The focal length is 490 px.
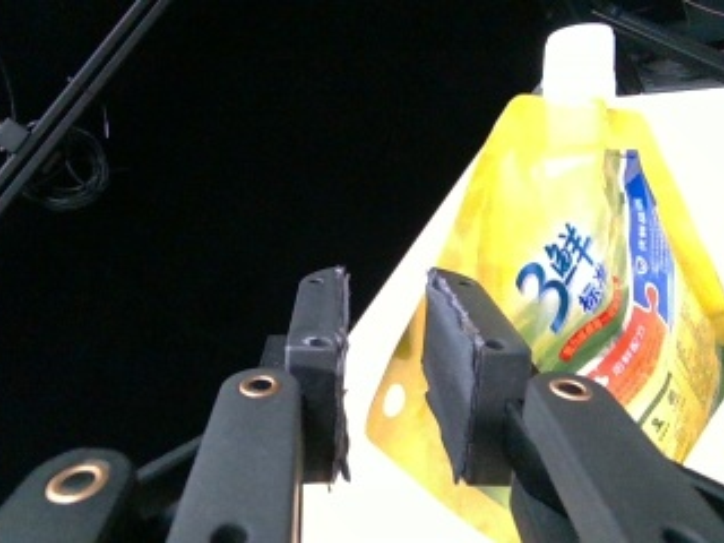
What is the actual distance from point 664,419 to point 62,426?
1035 mm

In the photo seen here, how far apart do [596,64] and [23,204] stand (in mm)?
900

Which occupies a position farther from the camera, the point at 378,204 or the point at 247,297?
the point at 378,204

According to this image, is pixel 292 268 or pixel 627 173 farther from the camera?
pixel 292 268

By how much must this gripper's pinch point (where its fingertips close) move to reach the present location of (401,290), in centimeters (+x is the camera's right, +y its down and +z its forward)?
(3.5, 1.2, 37.2)

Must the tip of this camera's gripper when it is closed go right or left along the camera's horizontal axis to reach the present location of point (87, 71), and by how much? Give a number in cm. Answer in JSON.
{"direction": "left", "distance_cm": 43.8}

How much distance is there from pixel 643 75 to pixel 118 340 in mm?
1639

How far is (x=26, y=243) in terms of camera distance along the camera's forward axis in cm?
80.7

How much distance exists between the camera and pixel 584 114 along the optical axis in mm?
153

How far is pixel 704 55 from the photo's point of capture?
1.296 m

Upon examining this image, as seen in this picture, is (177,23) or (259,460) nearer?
(259,460)

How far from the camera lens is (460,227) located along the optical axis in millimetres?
135

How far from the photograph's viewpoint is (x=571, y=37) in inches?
6.30

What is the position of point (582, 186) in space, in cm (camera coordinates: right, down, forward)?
(6.8, -2.6, 15.5)

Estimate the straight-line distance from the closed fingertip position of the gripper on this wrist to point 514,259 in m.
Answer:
0.059

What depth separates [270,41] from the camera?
925mm

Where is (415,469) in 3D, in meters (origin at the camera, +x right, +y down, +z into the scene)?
(0.010, 0.038, 0.094)

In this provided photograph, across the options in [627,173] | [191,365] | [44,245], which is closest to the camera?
[627,173]

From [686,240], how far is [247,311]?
911 millimetres

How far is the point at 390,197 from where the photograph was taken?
1.150 meters

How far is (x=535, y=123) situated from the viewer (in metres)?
0.151

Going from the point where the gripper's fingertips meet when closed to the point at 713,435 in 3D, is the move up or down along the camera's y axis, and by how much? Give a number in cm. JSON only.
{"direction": "down", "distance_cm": 5.7}

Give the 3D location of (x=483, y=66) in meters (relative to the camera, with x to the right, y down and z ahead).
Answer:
(0.293, -0.498, 1.208)

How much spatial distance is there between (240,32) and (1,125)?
1.413 ft

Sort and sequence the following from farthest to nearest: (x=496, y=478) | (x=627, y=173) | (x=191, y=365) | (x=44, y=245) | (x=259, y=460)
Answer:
(x=191, y=365), (x=44, y=245), (x=627, y=173), (x=496, y=478), (x=259, y=460)

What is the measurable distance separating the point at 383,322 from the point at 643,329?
12.37 inches

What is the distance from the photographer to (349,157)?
1072 mm
